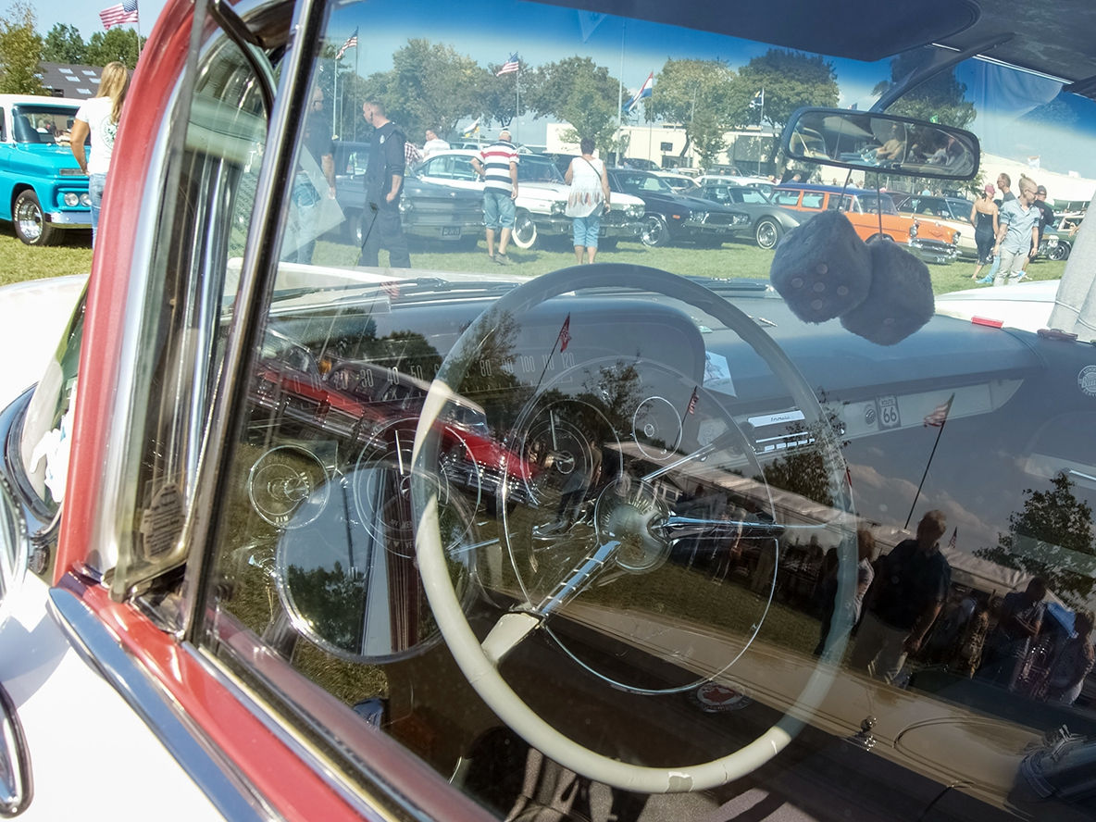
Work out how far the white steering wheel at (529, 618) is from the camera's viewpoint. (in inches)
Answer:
37.3in
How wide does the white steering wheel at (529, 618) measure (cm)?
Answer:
43.6cm
